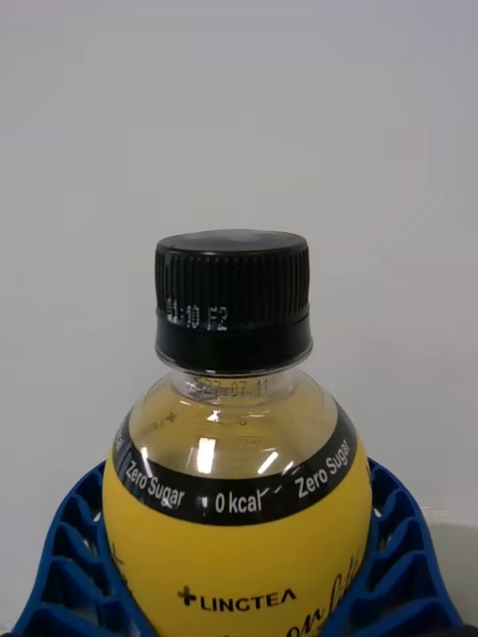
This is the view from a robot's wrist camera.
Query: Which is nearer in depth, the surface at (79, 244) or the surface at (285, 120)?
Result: the surface at (285, 120)
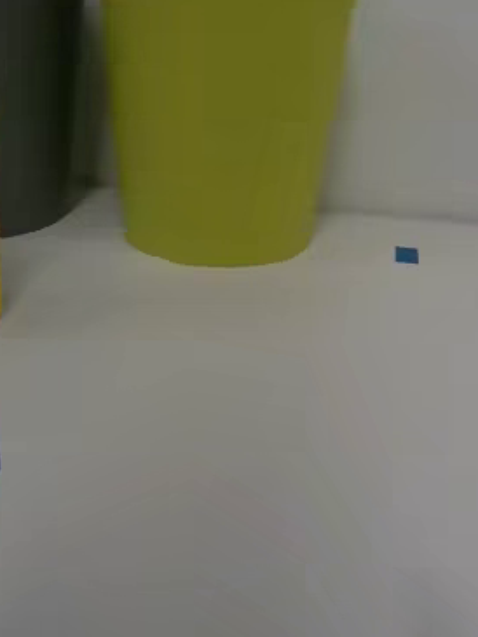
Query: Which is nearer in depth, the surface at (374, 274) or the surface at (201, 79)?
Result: the surface at (201, 79)
